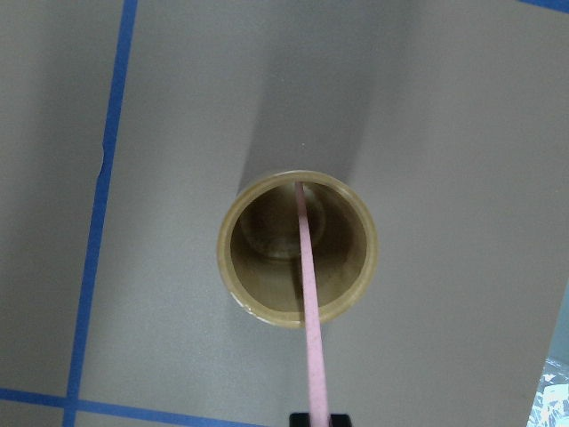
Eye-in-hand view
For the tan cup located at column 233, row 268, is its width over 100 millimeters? no
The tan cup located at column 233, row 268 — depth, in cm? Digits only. 21.8
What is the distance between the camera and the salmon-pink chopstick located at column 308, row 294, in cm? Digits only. 19.8
